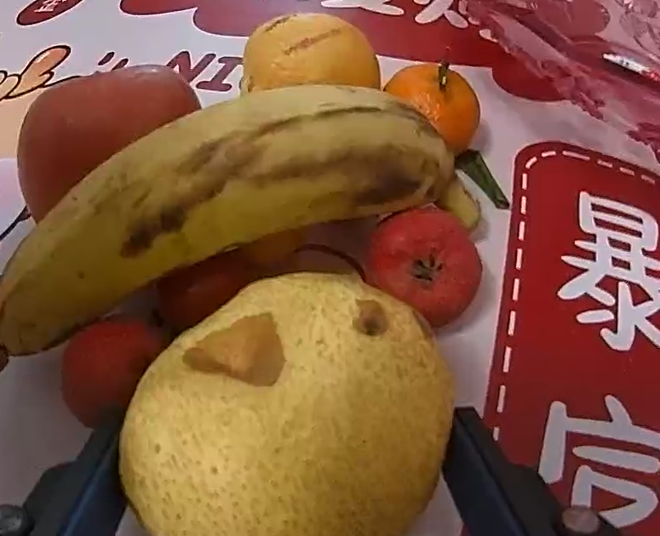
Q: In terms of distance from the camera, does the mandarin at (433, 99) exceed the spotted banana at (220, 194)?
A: Yes.
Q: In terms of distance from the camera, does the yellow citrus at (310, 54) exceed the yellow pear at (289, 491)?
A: Yes.
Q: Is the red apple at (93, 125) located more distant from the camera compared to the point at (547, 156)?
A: No.
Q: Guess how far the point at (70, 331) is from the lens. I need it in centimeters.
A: It's roughly 12.7 cm from the lens.
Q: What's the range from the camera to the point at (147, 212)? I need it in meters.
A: 0.115 m.
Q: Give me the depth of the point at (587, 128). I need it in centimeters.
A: 22.1 cm or so.
